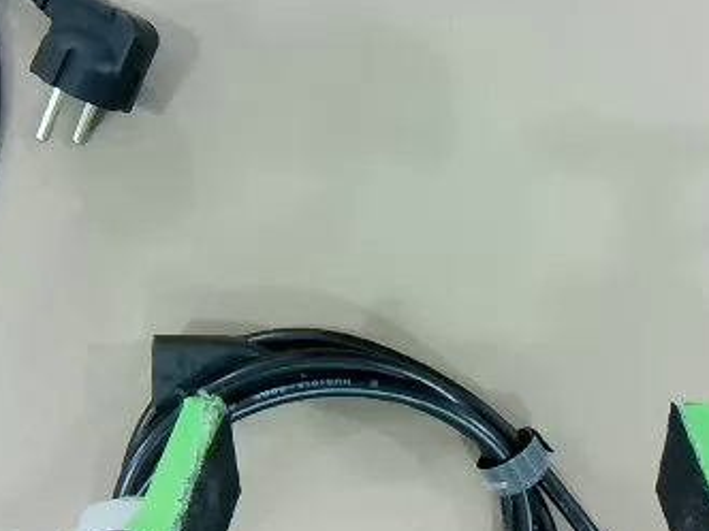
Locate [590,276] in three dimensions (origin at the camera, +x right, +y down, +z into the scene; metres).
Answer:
(0.082, 0.004, 0.260)

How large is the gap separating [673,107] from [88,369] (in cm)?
22.8

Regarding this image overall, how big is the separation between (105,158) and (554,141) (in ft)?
0.506

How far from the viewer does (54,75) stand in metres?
0.222

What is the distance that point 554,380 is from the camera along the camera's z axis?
0.848ft

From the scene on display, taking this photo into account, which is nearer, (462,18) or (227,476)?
(227,476)

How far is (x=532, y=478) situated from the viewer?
0.236 metres

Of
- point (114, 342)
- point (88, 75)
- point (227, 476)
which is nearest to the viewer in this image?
point (227, 476)

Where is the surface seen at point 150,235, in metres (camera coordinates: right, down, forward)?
(-0.068, -0.009, 0.250)

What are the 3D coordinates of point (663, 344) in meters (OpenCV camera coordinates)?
(0.110, 0.030, 0.262)

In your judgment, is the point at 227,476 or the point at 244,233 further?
the point at 244,233

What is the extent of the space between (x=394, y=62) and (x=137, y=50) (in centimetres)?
8.7

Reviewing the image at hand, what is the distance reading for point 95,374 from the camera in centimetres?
24.7

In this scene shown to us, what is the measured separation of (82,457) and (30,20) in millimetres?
152

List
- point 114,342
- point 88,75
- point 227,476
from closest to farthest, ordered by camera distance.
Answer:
point 227,476
point 88,75
point 114,342

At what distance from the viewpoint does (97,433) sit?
0.247 metres

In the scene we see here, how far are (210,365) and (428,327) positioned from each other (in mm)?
73

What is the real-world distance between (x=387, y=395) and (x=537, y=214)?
8.1 cm

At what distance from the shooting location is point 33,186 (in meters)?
0.248

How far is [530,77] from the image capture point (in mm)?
261

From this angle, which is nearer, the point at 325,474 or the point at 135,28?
the point at 135,28

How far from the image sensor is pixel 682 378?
0.262m

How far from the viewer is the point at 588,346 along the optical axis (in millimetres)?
260
